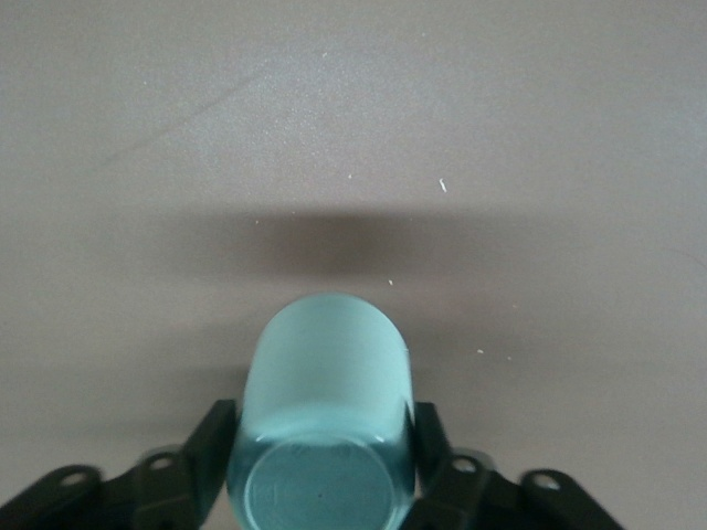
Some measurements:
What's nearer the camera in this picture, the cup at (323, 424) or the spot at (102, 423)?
the cup at (323, 424)
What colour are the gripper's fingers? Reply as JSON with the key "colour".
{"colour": "black"}
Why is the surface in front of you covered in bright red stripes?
The surface isn't striped in red; it is a plain greyish colour with a few small white specks.
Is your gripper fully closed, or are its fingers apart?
It isn't fully closed, as its fingers are held apart by the object between them.
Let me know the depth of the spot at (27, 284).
19.1cm
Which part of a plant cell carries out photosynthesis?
The chloroplast
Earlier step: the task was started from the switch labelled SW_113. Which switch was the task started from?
The task was started from switch SW_113.
